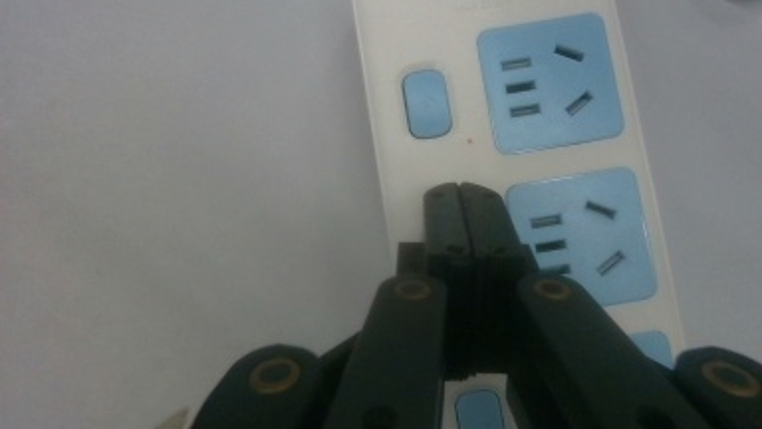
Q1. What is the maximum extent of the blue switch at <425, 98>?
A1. 0.018 m

